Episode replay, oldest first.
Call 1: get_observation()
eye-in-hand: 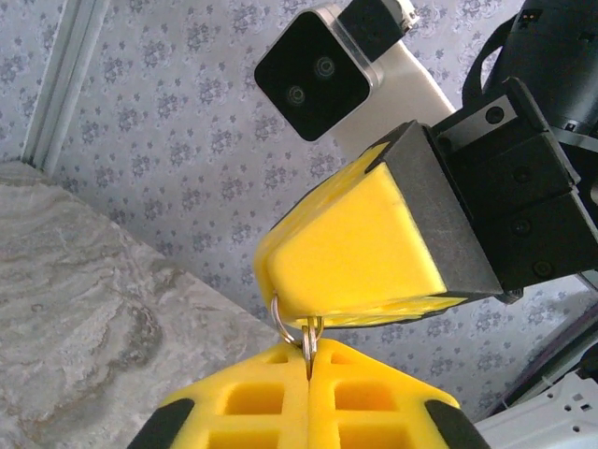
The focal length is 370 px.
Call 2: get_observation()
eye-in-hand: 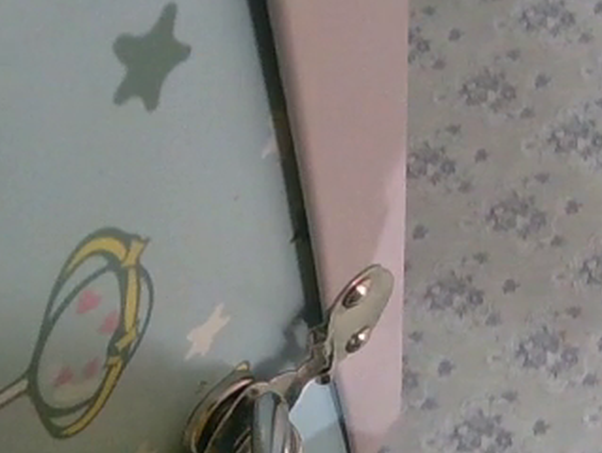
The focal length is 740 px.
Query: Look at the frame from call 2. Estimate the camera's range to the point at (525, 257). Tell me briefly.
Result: The point at (525, 257) is at a depth of 631 mm.
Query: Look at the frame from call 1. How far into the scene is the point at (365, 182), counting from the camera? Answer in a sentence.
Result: The distance from the camera to the point at (365, 182) comes out to 87 mm.
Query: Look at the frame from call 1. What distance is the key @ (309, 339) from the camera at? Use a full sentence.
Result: The range from the camera to the key @ (309, 339) is 85 mm.
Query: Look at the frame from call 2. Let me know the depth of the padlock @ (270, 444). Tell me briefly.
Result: The padlock @ (270, 444) appears at a camera distance of 81 mm.
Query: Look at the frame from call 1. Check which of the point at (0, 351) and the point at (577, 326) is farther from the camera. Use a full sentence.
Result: Given the point at (0, 351) and the point at (577, 326), the farther one from the lens is the point at (577, 326).
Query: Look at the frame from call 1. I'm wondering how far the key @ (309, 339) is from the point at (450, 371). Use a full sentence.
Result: The distance from the point at (450, 371) to the key @ (309, 339) is 731 mm.
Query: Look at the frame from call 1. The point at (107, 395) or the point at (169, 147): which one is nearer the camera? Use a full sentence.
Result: For the point at (107, 395) versus the point at (169, 147), closer to the camera is the point at (107, 395).
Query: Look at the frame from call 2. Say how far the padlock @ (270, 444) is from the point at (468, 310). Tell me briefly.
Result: The padlock @ (270, 444) and the point at (468, 310) are 562 mm apart.
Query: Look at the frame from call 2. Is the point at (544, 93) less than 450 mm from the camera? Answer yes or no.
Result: no
